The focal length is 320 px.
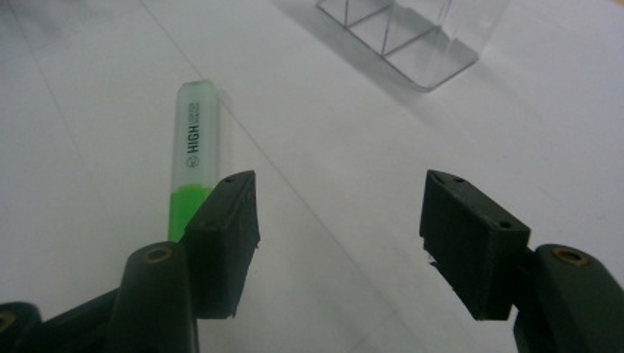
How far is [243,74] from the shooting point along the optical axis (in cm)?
22.7

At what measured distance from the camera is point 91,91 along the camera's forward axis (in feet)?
0.735

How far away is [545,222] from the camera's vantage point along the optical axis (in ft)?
0.550

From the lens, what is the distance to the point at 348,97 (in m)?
0.213

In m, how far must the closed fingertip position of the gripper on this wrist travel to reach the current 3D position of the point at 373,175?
0.077

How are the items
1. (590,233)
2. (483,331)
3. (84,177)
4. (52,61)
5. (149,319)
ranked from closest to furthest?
1. (149,319)
2. (483,331)
3. (590,233)
4. (84,177)
5. (52,61)

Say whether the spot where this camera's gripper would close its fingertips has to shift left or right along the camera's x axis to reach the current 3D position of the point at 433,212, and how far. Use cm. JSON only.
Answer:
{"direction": "right", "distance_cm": 2.7}

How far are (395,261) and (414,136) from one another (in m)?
0.079

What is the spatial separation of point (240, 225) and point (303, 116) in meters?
0.135

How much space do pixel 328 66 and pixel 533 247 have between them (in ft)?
0.545

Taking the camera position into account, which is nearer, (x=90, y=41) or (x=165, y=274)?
(x=165, y=274)

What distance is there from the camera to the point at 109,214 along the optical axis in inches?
6.99

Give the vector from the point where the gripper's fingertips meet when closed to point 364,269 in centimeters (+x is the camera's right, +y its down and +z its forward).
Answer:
(1.7, 4.0, 4.6)

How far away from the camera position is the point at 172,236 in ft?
0.510

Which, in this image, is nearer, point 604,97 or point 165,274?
point 165,274

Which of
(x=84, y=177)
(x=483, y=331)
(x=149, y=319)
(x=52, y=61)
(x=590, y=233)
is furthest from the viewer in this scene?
(x=52, y=61)

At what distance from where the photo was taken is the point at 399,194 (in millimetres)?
178

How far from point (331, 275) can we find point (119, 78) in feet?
0.669

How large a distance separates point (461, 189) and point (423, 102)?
0.453ft

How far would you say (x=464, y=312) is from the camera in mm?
148

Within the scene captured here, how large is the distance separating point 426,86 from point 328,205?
10.9 centimetres

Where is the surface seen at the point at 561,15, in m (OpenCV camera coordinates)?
(0.196, -0.126, 0.249)

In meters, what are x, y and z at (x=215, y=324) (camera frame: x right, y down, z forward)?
(-0.045, 0.069, 0.148)

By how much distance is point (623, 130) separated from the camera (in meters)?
0.195

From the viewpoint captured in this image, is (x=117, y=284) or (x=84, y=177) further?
(x=84, y=177)

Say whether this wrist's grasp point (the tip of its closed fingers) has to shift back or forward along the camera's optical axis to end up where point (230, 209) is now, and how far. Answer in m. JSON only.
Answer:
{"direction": "back", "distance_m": 0.035}

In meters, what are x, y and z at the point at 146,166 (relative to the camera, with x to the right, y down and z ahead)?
(-0.100, -0.006, 0.192)
